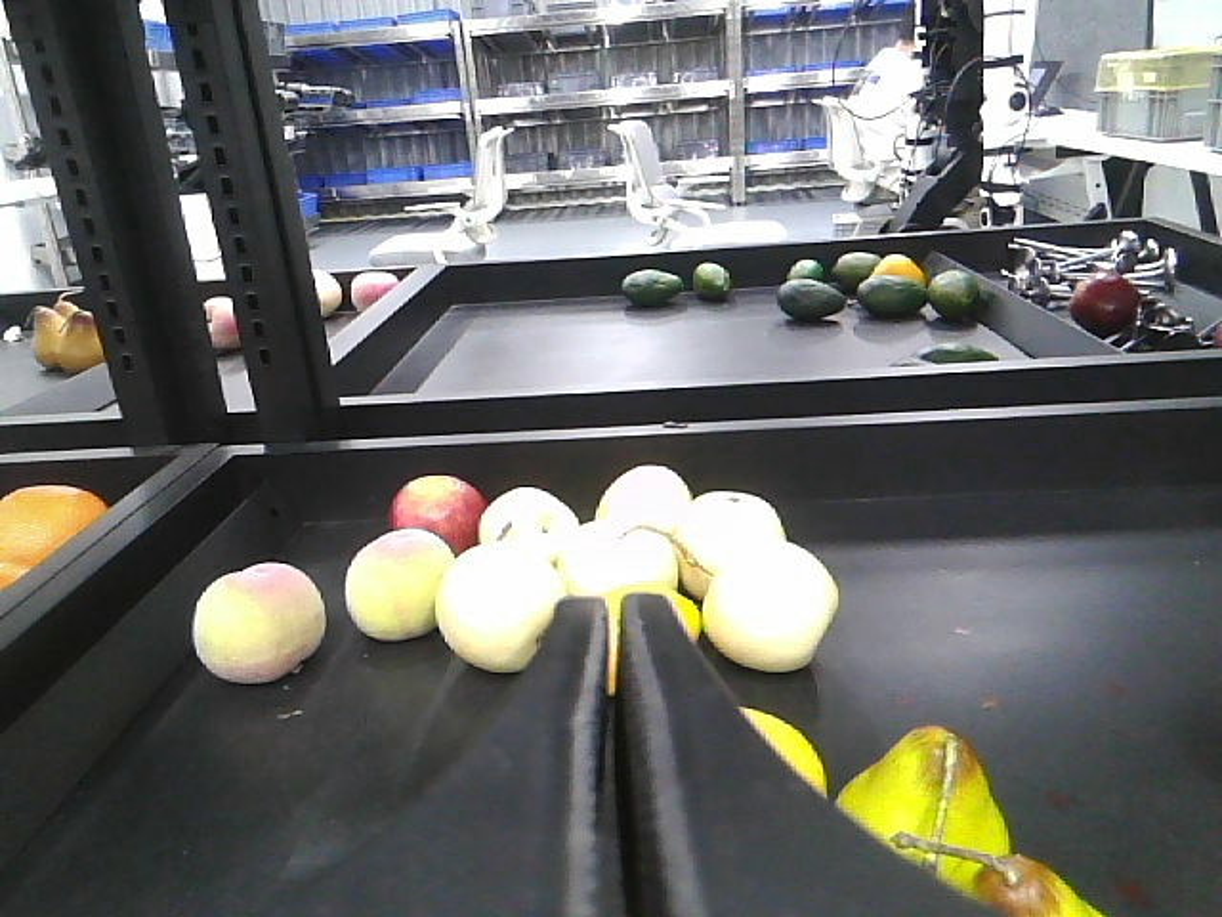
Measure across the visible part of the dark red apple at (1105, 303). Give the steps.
True size ≈ 7.3 cm
Edges: (1083, 281), (1127, 325)
Size in the image = sqrt((1127 - 1083)^2 + (325 - 281)^2) = 62 px
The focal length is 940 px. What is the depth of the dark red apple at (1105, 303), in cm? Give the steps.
Distance = focal length * true size / size in the image = 940 * 7.3 / 62 = 110.7 cm
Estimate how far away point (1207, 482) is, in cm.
77.7
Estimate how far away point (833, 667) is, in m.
0.586
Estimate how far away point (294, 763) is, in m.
0.546
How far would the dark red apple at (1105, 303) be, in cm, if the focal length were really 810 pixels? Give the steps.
Distance = focal length * true size / size in the image = 810 * 7.3 / 62 = 95.4 cm
